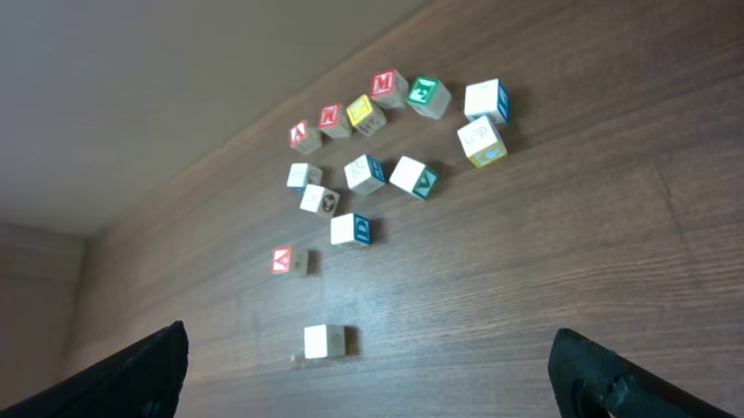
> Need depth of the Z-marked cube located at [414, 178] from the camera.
0.364 meters
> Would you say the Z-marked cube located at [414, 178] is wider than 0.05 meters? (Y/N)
N
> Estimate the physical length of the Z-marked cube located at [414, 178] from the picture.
0.042 meters
